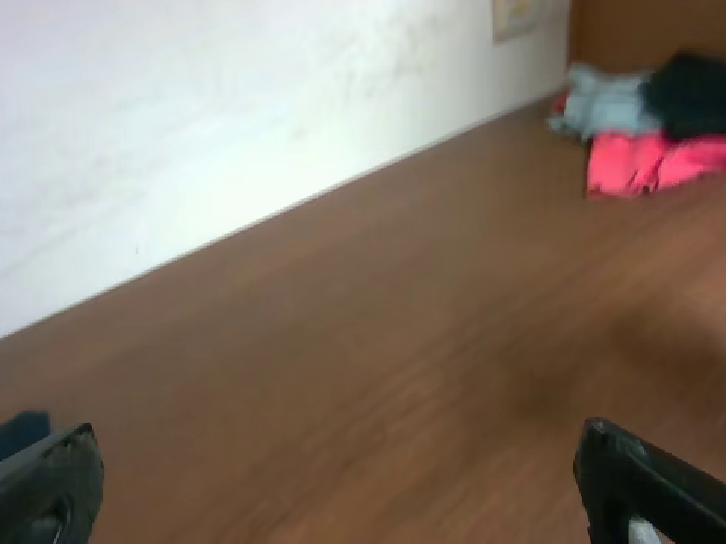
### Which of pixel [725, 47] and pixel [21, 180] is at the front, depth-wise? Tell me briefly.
It's pixel [21, 180].

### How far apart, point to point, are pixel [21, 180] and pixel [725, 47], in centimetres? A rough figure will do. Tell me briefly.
Close to 99 cm.

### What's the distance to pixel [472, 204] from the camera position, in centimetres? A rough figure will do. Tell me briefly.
Approximately 61 cm.

